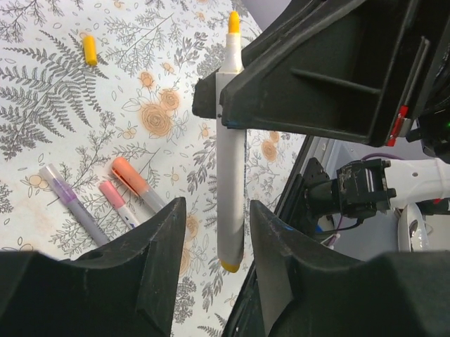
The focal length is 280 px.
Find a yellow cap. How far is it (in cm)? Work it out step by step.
Pixel: (88, 41)
Edges: (88, 36), (91, 65)
Size in the image = sqrt((91 - 88)**2 + (65 - 36)**2) = 29 px
Actual size ~ 3.4 cm
Depth = focal length * actual size / size in the image = 280 * 3.4 / 29 = 32.8 cm
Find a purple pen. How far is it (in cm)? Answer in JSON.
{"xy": [47, 172], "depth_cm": 24.6}
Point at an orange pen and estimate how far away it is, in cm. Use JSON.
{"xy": [124, 171], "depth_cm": 28.6}
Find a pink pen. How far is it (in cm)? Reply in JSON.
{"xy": [107, 187], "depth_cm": 28.2}
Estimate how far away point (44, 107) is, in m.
0.269
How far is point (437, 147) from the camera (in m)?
0.220
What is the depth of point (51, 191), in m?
0.255
